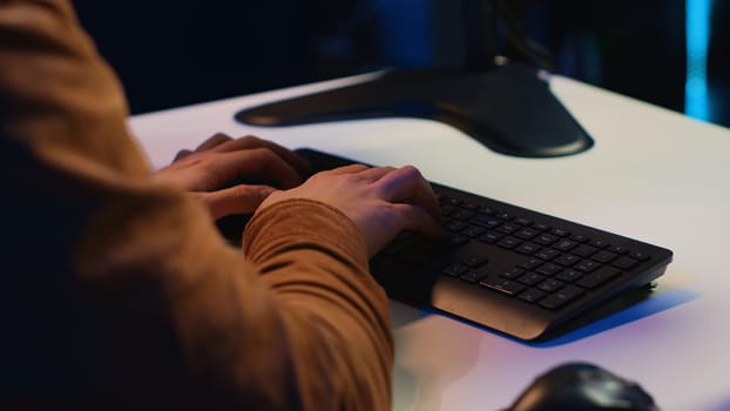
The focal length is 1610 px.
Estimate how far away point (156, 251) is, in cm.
101.6
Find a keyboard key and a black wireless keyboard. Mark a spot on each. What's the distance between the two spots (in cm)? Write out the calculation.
Keyboard key: at (561, 297), depth ≈ 128.0 cm
Black wireless keyboard: at (512, 265), depth ≈ 133.1 cm
Difference across the image ≈ 4.2 cm
Depth difference = 133.1 - 128.0 = 5.1 cm
Distance = √(difference across the image² + depth difference²) = √(4.2² + 5.1²) = 6.6 cm
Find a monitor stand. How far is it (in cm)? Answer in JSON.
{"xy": [453, 102], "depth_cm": 183.1}
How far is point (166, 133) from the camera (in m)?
1.874
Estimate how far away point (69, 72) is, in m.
1.007
